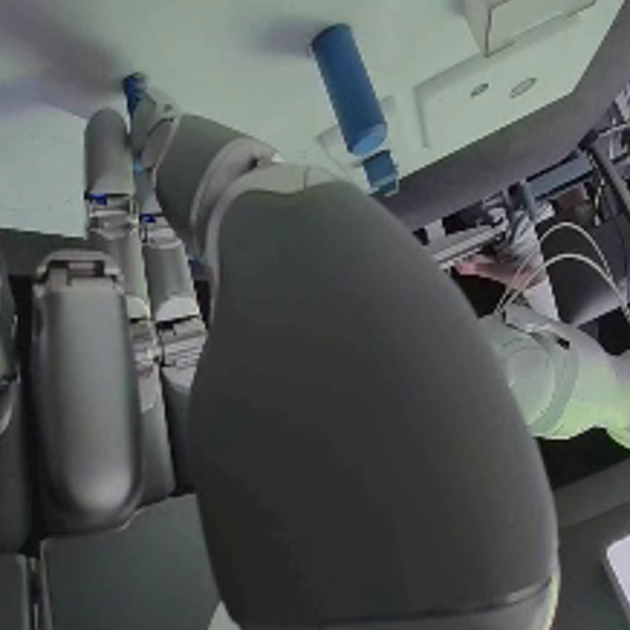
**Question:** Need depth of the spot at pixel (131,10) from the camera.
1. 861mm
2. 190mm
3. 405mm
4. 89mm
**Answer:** 4

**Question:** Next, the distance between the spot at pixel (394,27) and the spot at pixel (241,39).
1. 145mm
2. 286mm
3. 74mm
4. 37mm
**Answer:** 3

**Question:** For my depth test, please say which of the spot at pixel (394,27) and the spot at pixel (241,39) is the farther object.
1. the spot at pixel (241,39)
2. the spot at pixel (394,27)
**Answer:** 2

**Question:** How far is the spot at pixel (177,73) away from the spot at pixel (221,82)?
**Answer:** 20mm

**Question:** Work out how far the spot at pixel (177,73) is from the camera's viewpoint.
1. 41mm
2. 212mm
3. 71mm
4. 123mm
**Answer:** 4

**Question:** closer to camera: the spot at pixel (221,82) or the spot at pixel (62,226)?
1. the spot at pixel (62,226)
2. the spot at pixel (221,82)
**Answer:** 2

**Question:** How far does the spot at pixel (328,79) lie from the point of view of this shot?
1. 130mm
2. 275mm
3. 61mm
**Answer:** 1

